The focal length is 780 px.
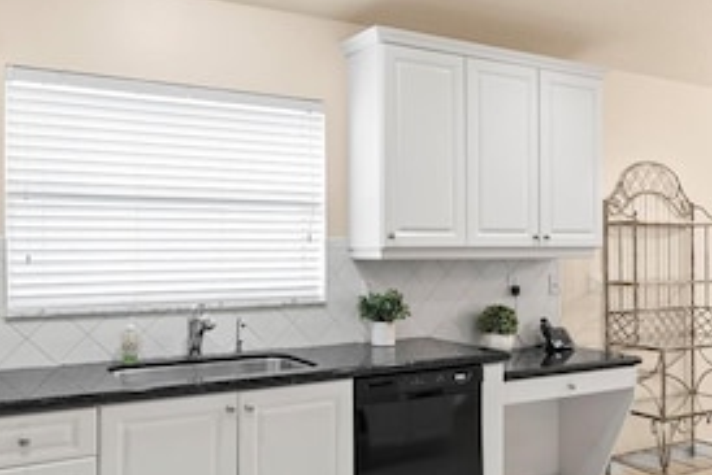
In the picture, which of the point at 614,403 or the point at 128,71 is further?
the point at 614,403

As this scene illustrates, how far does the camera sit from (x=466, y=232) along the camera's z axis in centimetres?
384

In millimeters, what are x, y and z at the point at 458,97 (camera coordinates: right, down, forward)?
(514, -688, 3823)

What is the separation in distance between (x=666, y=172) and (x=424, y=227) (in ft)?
7.03

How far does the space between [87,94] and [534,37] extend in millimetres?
2390

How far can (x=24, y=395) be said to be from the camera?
2.62 metres

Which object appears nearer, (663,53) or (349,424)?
(349,424)

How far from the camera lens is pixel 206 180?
3.63 m

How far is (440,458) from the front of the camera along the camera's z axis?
3.27 metres

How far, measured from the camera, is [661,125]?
197 inches

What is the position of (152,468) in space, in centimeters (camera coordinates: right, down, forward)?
(-70, 80, 274)

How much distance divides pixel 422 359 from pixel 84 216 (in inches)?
60.9

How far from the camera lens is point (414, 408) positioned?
3220 mm

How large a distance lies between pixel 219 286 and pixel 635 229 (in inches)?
105

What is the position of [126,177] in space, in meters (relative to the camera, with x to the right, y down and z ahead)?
(-0.98, -0.26, 3.47)

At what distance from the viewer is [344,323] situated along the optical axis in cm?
388

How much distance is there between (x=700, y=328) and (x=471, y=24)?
2.64 m

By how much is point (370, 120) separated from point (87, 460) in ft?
6.34

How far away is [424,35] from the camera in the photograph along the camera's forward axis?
3862 millimetres

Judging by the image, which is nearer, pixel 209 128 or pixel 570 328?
pixel 209 128

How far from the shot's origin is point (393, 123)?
12.0 ft
